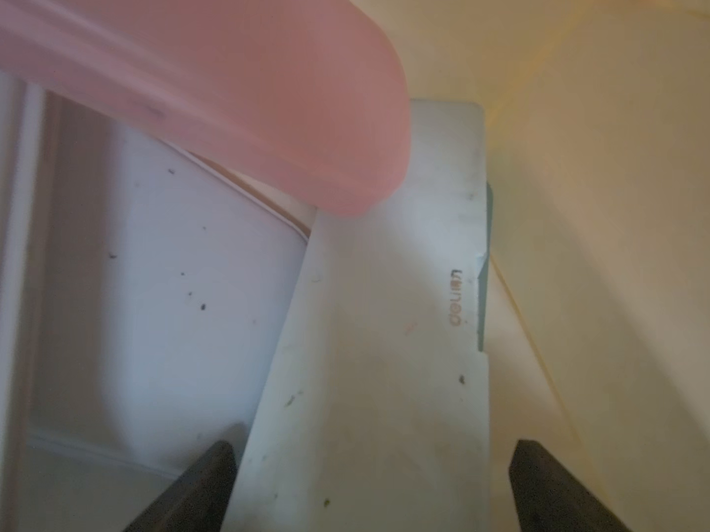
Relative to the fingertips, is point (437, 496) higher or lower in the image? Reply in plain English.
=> In the image, point (437, 496) appears lower than the fingertips.
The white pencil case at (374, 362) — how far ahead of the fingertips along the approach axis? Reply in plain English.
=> 0.014 metres along the approach axis.
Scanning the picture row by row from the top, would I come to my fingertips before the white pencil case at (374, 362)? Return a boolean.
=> False.
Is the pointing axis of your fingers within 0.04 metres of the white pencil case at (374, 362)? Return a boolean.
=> true
